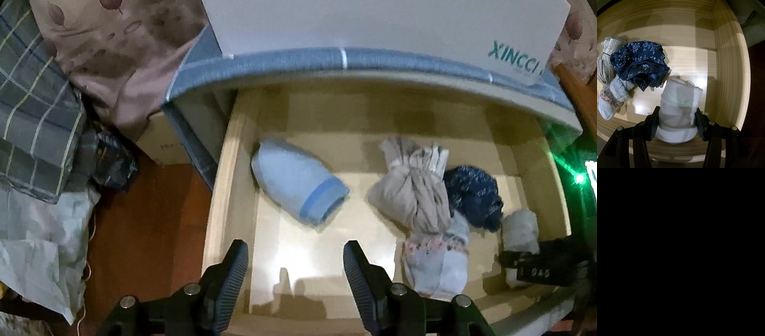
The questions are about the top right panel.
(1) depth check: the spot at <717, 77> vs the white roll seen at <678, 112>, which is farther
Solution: The spot at <717, 77>, I'd say.
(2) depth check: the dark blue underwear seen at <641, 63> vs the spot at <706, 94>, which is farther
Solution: The spot at <706, 94>, I'd say.
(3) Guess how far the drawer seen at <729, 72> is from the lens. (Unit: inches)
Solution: 4.2in from the camera.
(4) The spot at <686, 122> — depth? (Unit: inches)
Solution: Approximately 3.7in.
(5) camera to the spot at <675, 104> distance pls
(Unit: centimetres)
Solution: It's roughly 9.4cm from the lens.
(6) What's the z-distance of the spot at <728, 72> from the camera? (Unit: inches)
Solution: The camera is 4.2in from the spot at <728, 72>.
